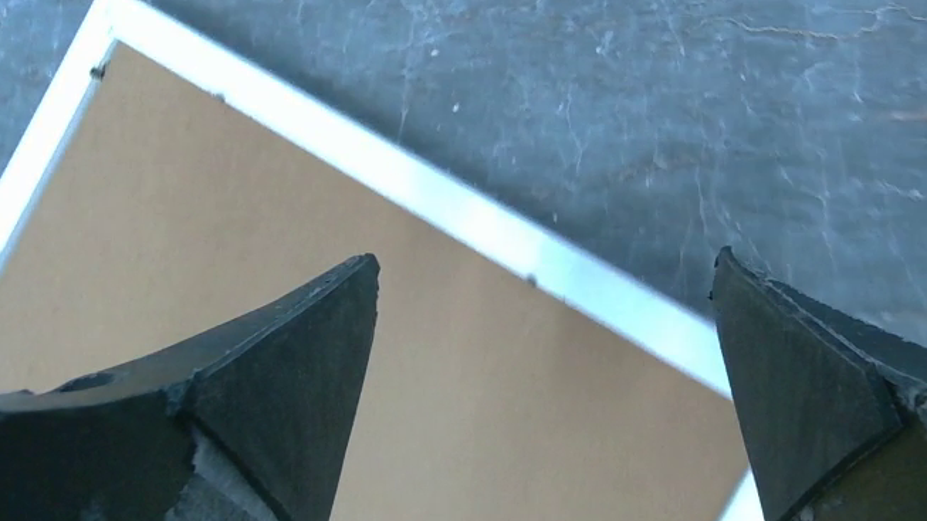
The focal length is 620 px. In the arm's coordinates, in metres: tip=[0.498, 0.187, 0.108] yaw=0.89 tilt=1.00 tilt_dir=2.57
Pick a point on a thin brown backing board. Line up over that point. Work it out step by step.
Thin brown backing board: pixel (534, 430)
Where the gripper would land: (582, 264)
Offset right in the image ≈ -0.019 m
Offset up in the image ≈ -0.061 m
Image right, in the arm's axes = (cos(yaw), sin(yaw)) = (cos(0.89), sin(0.89)) = (0.629, 0.777)
Image up, in the arm's axes = (-sin(yaw), cos(yaw)) = (-0.777, 0.629)
Move = offset right · image right + offset up · image up = -0.019 · (0.629, 0.777) + (-0.061) · (-0.777, 0.629) = (0.035, -0.053) m
New position = tip + move = (0.498, 0.187) + (0.035, -0.053) = (0.533, 0.134) m
Length of the move = √(0.035² + (-0.053)²) = 0.064 m
Lined up before the move (within 0.02 m)? 0.064 ≥ 0.02, so no
